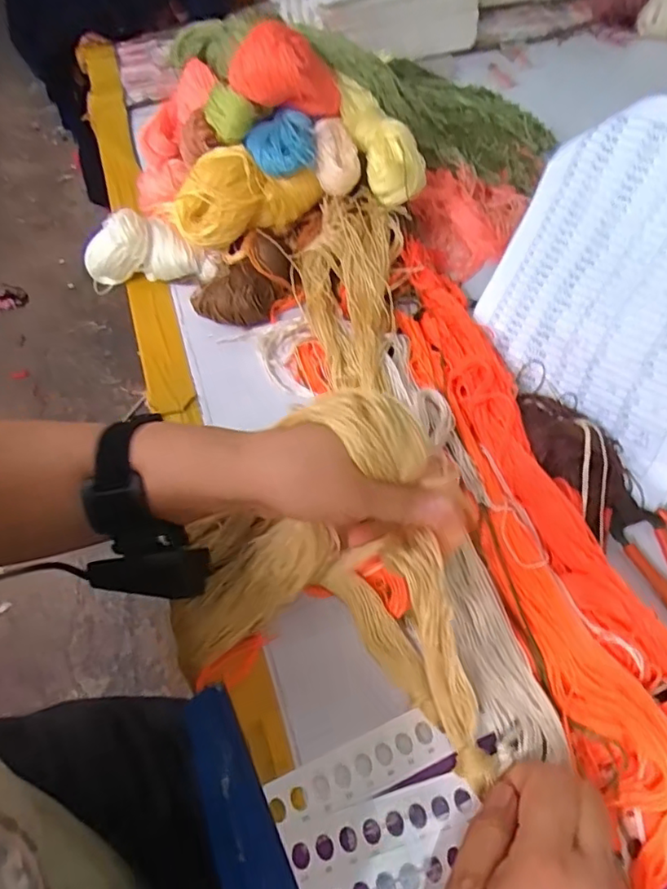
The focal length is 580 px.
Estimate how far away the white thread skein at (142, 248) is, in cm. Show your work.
Opposite edges: (85, 267), (217, 257)
Actual span ≈ 12.9 cm
Span in pixels = √((217 - 85)² + (267 - 257)²) = 132 px
Depth = focal length · actual span / span in pixels = 580 · 12.9 / 132 = 56.7 cm
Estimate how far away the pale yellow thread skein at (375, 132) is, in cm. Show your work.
Opposite edges: (338, 73), (394, 208)
Actual span ≈ 13.5 cm
Span in pixels = √((394 - 338)² + (208 - 73)²) = 146 px
Depth = focal length · actual span / span in pixels = 580 · 13.5 / 146 = 53.6 cm
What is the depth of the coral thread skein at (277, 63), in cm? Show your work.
Opposite edges: (227, 75), (335, 76)
Actual span ≈ 9.4 cm
Span in pixels = √((335 - 227)² + (76 - 75)²) = 108 px
Depth = focal length · actual span / span in pixels = 580 · 9.4 / 108 = 50.5 cm
